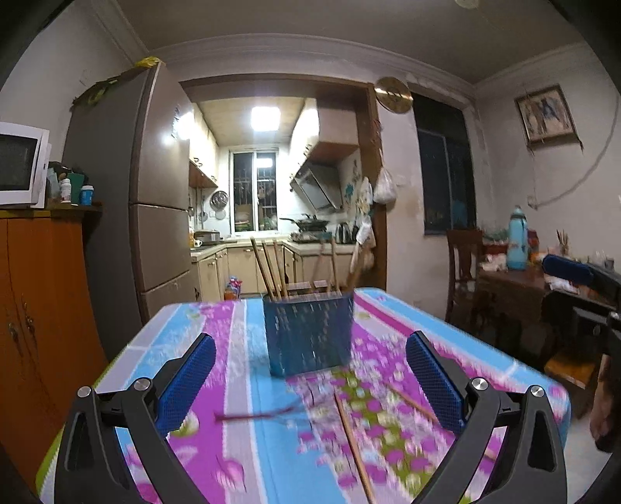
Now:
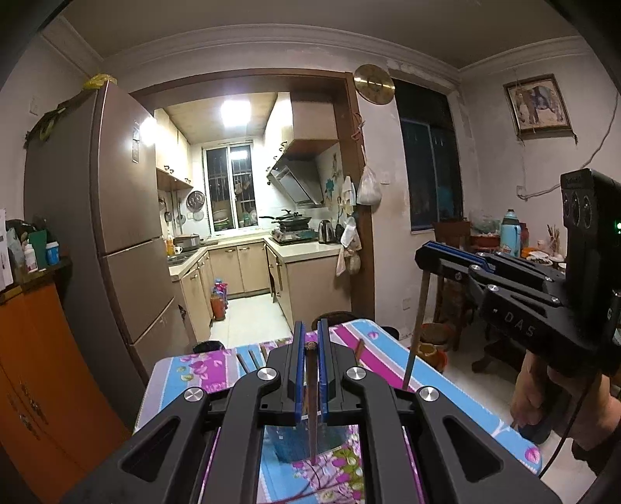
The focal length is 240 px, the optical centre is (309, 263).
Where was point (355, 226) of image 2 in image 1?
[371, 224]
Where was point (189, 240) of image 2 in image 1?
[209, 235]
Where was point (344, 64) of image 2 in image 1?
[366, 76]
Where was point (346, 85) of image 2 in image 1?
[367, 93]
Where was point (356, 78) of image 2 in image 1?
[377, 89]
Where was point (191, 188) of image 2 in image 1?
[216, 188]
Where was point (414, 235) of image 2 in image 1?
[427, 239]
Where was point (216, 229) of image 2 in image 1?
[236, 230]
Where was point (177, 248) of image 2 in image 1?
[197, 242]
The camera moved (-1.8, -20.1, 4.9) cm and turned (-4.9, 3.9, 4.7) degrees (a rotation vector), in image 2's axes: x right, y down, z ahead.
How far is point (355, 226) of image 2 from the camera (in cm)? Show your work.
Same point in image 1: (371, 224)
Lens distortion: small
Without the rotation = (371, 224) rotated by (4.9, -3.9, -4.7) degrees = (351, 199)
Shift in y = 199 - 226 = -27 px
Pixels from centre = 199 - 263 = -64 px
Depth = (focal length * move down - pixels from centre * move ahead) / shift = (240 * (-20.1) - (-64) * 4.9) / (-27) = (-4824 - (-313.6)) / (-27) = -4510.4 / (-27) = 167.1 cm
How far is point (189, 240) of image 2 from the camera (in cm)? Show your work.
Same point in image 1: (209, 235)
Lens distortion: too large to triangulate
Depth by eye: about 272.0 cm
